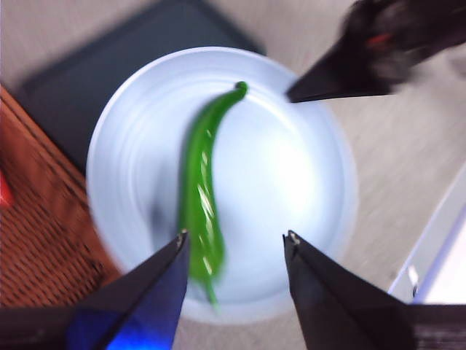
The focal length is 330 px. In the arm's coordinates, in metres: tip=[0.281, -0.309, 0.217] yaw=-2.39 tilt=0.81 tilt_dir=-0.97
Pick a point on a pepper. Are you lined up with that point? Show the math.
Pepper: pixel (202, 230)
Where the gripper would land, going straight down: (207, 294)
Error right in the picture ≈ -0.010 m
Error up in the picture ≈ 0.036 m
Picture right, in the arm's axes = (cos(yaw), sin(yaw)) = (cos(-2.39), sin(-2.39)) = (-0.731, -0.683)
Picture up, in the arm's axes = (-sin(yaw), cos(yaw)) = (0.683, -0.731)
Move = error right * picture right + error up * picture up = -0.010 * (-0.731, -0.683) + 0.036 * (0.683, -0.731) = (0.032, -0.019) m
Target = tip + move = (0.281, -0.309) + (0.032, -0.019) = (0.313, -0.328) m
Distance to move = sqrt(0.032^2 + (-0.019)^2) = 0.037 m
Lined up (within 0.02 m)? 0.037 >= 0.02, so no
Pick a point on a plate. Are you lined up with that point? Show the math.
Plate: pixel (284, 174)
Where the gripper would land, going straight down: (207, 294)
Error right in the picture ≈ 0.069 m
Error up in the picture ≈ 0.106 m
Picture right, in the arm's axes = (cos(yaw), sin(yaw)) = (cos(-2.39), sin(-2.39)) = (-0.731, -0.683)
Picture up, in the arm's axes = (-sin(yaw), cos(yaw)) = (0.683, -0.731)
Move = error right * picture right + error up * picture up = 0.069 * (-0.731, -0.683) + 0.106 * (0.683, -0.731) = (0.022, -0.125) m
Target = tip + move = (0.281, -0.309) + (0.022, -0.125) = (0.303, -0.434) m
Distance to move = sqrt(0.022^2 + (-0.125)^2) = 0.127 m
Lined up (within 0.02 m)? 0.127 >= 0.02, so no
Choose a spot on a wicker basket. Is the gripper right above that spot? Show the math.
Wicker basket: pixel (55, 262)
Where the gripper would land, going straight down: (207, 294)
Error right in the picture ≈ -0.135 m
Error up in the picture ≈ 0.026 m
Picture right, in the arm's axes = (cos(yaw), sin(yaw)) = (cos(-2.39), sin(-2.39)) = (-0.731, -0.683)
Picture up, in the arm's axes = (-sin(yaw), cos(yaw)) = (0.683, -0.731)
Move = error right * picture right + error up * picture up = -0.135 * (-0.731, -0.683) + 0.026 * (0.683, -0.731) = (0.116, 0.073) m
Target = tip + move = (0.281, -0.309) + (0.116, 0.073) = (0.397, -0.236) m
Distance to move = sqrt(0.116^2 + 0.073^2) = 0.137 m
Lined up (within 0.02 m)? 0.137 >= 0.02, so no
